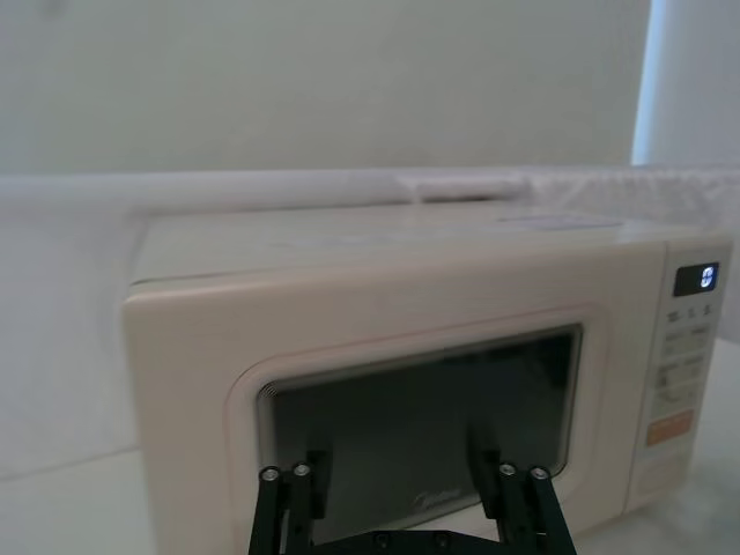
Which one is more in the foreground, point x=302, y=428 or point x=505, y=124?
point x=302, y=428

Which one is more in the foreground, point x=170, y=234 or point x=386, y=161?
point x=170, y=234

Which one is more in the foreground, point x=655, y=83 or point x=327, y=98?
point x=327, y=98

